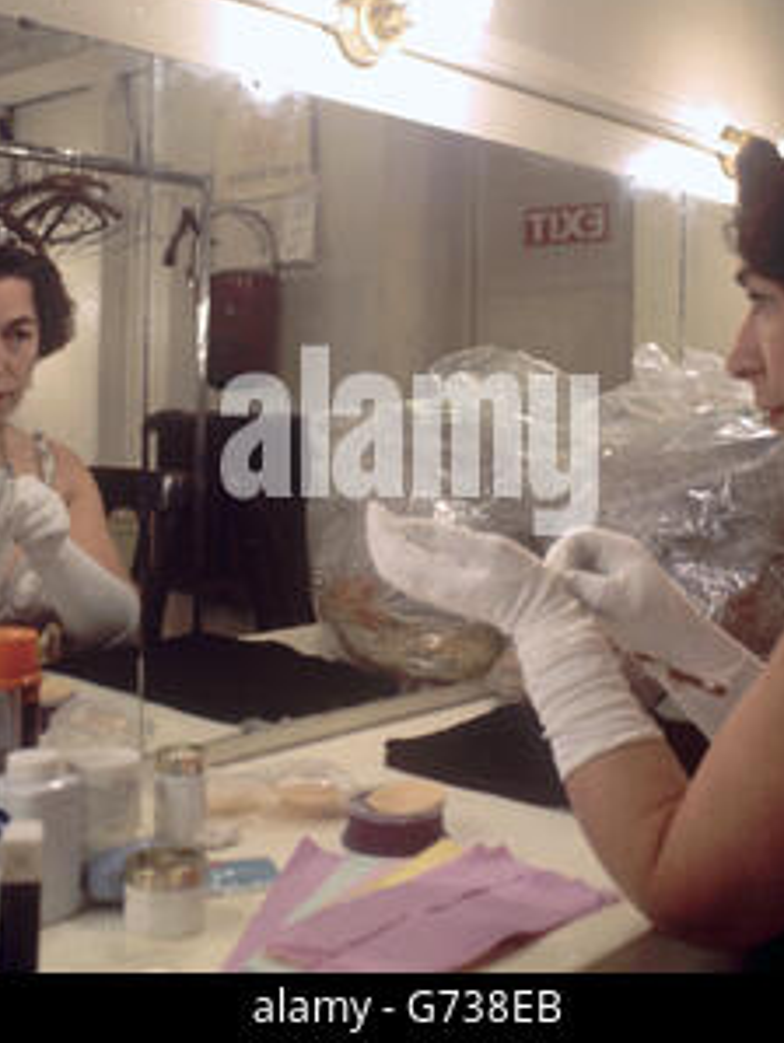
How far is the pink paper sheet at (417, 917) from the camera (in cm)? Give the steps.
Opposite edges: (266, 959), (607, 895)
Actual size ≈ 26.7 cm
Size in pixels = √((607 − 266)² + (959 − 895)²) = 347 px
Focal length ≈ 1170 px
Depth = focal length × actual size / size in pixels = 1170 × 26.7 / 347 = 90.0 cm
